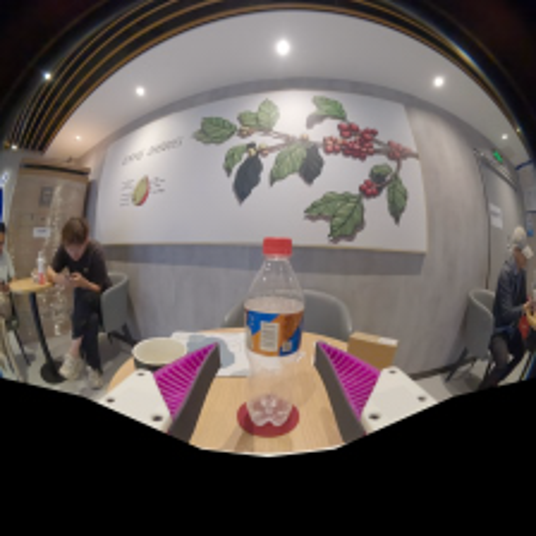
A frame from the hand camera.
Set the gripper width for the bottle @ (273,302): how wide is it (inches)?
My estimate is 2.1 inches.

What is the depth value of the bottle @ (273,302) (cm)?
Its depth is about 19.3 centimeters.

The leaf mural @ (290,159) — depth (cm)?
The camera is 122.1 centimeters from the leaf mural @ (290,159).

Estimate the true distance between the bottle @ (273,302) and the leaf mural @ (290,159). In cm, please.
Looks like 126.9 centimeters.

